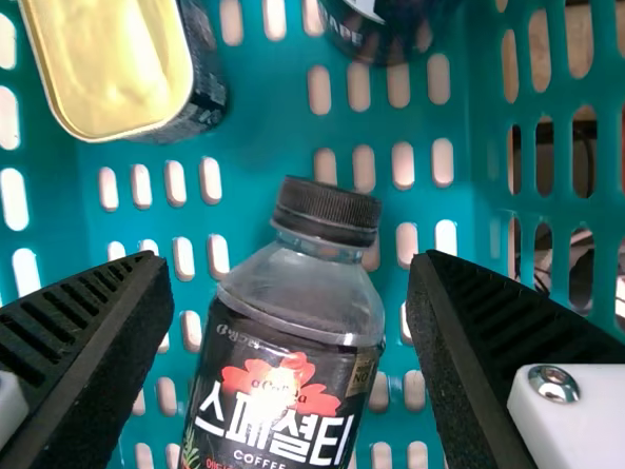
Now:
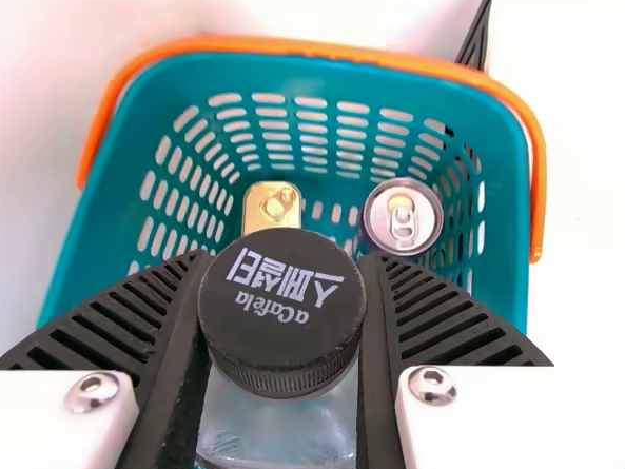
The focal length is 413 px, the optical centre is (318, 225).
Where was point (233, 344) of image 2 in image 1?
moved
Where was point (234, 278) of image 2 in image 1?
moved
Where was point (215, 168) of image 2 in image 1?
out of view
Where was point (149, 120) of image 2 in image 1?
out of view
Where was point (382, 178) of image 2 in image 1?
out of view
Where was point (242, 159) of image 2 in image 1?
out of view
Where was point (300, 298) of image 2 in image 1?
moved
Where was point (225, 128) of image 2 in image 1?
out of view
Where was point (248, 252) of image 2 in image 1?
moved
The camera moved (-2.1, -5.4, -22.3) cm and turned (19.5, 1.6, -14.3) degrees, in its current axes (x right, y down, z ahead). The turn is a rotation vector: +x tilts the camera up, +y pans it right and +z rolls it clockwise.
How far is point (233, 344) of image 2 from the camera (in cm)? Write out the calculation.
Match in image 1: it moved, so can't triangulate
Depth by eye ≈ 8.9 cm
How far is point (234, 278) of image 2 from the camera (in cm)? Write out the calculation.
Match in image 1: it moved, so can't triangulate
Depth by eye ≈ 9.9 cm
